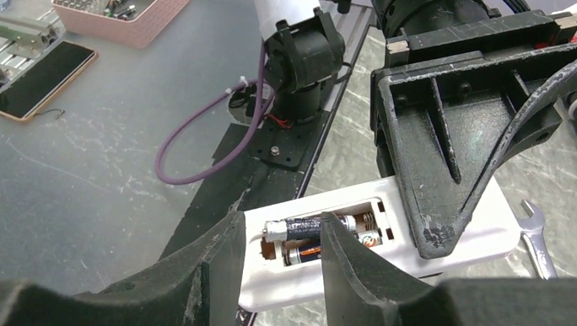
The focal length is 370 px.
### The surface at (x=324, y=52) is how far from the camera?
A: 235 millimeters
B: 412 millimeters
B: 412 millimeters

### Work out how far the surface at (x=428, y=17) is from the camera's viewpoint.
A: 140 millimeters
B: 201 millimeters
B: 201 millimeters

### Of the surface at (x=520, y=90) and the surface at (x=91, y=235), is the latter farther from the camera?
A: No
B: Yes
B: Yes

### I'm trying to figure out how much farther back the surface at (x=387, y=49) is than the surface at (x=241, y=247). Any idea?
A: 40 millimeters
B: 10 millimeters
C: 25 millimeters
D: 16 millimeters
A: 40 millimeters

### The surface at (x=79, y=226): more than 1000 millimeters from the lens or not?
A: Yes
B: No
B: No

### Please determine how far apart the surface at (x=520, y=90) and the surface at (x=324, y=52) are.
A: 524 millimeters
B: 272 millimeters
B: 272 millimeters

